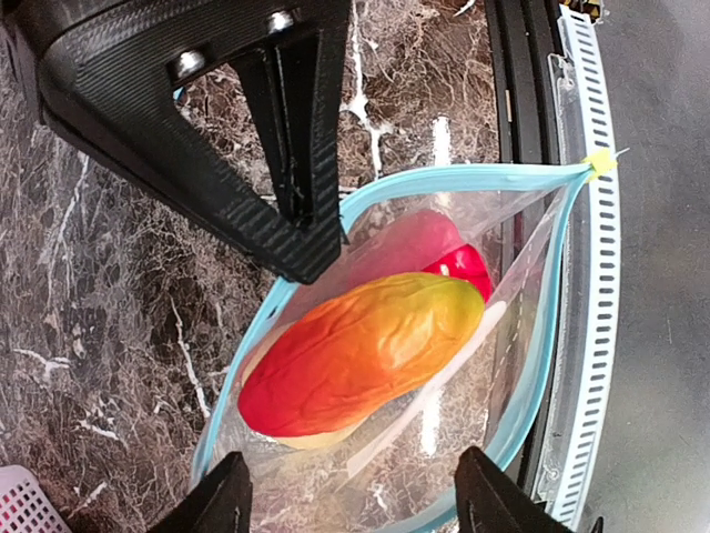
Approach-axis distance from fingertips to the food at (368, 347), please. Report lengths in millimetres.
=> approximately 48 millimetres
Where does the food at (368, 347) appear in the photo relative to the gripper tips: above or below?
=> above
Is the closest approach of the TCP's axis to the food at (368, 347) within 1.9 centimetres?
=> yes
